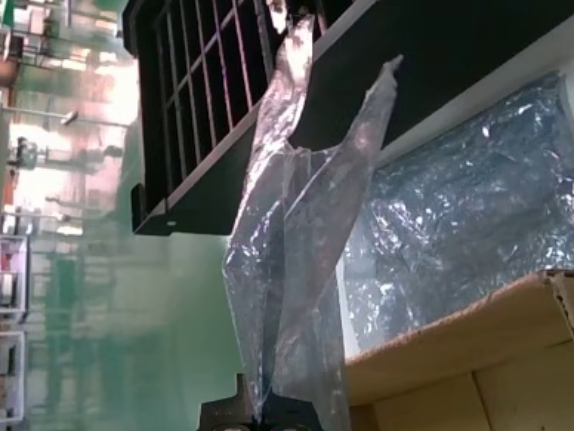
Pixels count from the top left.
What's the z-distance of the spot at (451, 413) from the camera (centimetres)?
48.9 cm
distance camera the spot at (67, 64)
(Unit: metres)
5.811 m
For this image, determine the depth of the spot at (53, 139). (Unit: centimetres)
595.3 cm
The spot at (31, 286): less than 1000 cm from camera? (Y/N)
Y
